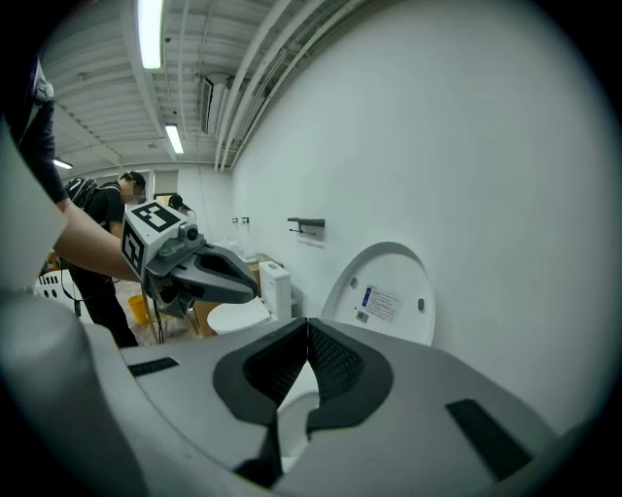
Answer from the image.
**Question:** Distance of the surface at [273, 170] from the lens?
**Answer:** around 1481 millimetres

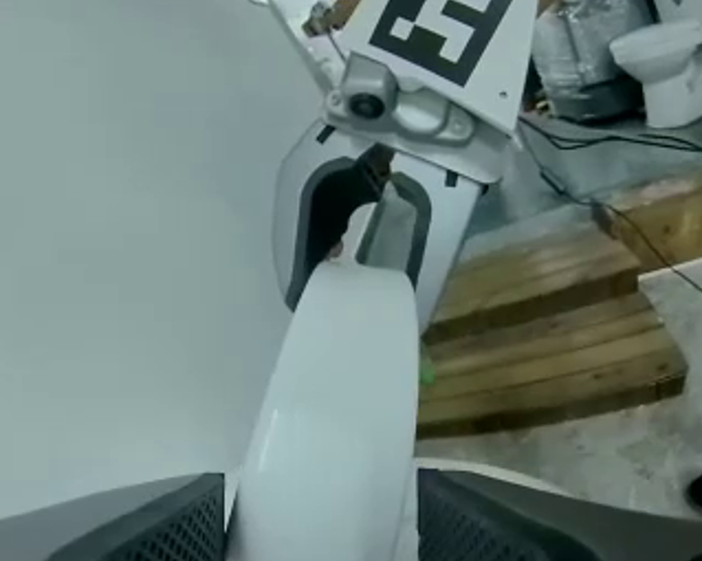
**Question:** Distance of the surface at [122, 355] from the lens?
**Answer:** around 538 millimetres

